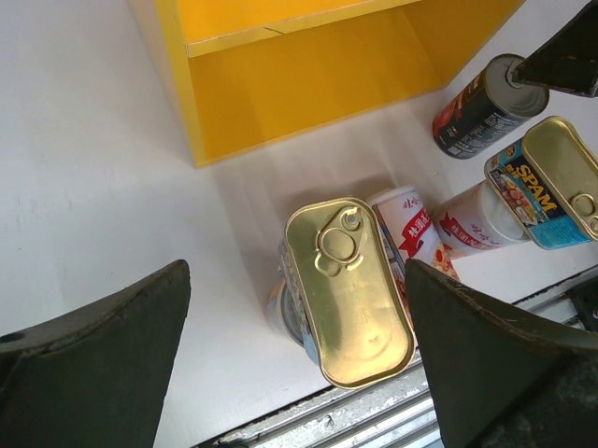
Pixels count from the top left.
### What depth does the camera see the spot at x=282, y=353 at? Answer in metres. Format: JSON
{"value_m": 0.371}

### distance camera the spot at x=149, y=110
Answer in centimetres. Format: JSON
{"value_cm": 40.7}

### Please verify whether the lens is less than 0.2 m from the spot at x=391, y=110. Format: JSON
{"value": false}

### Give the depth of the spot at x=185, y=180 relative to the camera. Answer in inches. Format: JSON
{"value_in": 15.5}

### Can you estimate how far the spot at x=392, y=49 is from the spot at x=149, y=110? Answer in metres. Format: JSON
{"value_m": 0.314}

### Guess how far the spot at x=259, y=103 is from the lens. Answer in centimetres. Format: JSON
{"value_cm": 42.1}

